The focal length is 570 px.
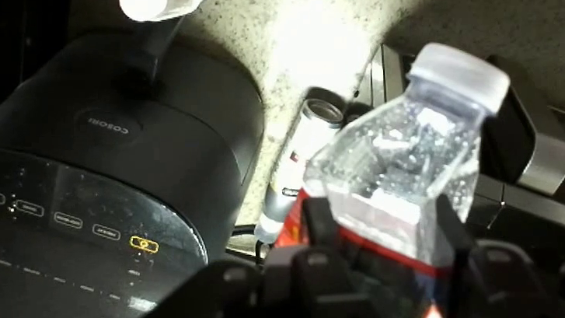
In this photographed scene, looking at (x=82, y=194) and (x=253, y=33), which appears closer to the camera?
(x=82, y=194)

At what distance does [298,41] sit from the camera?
2.187ft

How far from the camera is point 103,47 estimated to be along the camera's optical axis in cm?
60.8

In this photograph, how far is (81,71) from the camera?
0.555m

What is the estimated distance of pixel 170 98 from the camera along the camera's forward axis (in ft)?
1.839

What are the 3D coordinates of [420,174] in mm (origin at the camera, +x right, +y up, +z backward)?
(40, -5, -167)

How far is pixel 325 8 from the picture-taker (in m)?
0.645

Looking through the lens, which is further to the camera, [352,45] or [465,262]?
[352,45]

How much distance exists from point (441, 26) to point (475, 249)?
0.551m

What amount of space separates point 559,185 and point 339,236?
40.4 cm

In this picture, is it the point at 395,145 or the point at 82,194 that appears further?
the point at 82,194

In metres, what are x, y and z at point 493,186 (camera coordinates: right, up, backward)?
(0.165, -0.021, -0.447)

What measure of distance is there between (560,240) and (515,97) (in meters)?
0.143

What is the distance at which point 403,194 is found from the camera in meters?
0.164

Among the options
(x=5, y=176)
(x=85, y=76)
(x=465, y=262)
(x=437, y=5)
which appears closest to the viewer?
(x=465, y=262)

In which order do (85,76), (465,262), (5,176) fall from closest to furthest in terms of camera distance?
(465,262) → (5,176) → (85,76)

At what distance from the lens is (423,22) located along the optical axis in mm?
642

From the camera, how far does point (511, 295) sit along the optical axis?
109 millimetres

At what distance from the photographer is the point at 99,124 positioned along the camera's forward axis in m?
0.488

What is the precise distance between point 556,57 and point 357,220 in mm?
577

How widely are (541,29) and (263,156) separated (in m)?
0.358

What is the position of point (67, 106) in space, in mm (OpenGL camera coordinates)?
(-187, 45, -495)

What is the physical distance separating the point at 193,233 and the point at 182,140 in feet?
0.326
